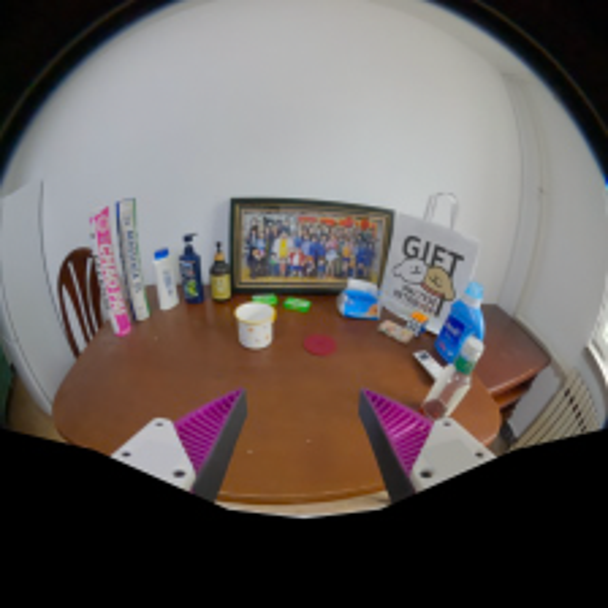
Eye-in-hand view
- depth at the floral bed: Not in frame
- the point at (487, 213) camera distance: 882 mm
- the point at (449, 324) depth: 579 mm
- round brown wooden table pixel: (286, 408)
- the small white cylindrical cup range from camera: 542 mm
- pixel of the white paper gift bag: (432, 270)
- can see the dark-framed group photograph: Yes
